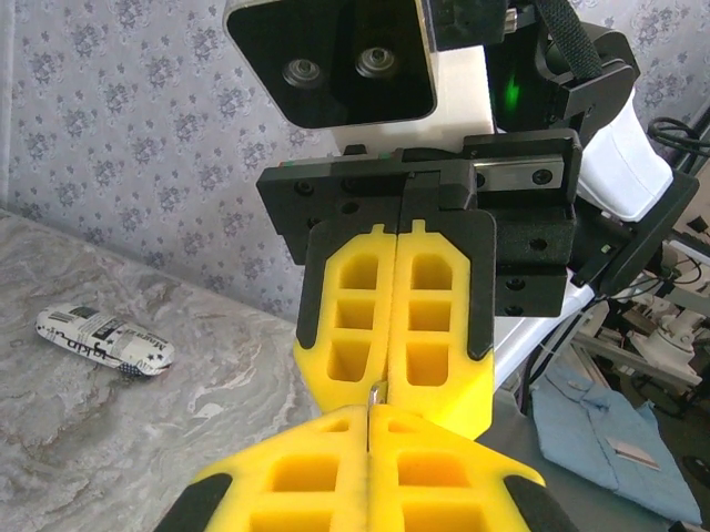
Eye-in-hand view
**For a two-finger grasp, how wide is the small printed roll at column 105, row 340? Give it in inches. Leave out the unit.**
2.4

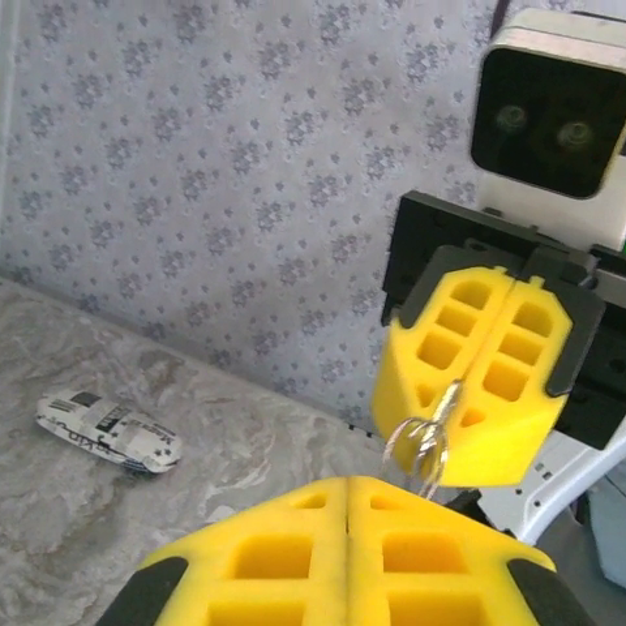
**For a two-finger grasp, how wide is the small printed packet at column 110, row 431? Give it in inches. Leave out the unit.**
2.3

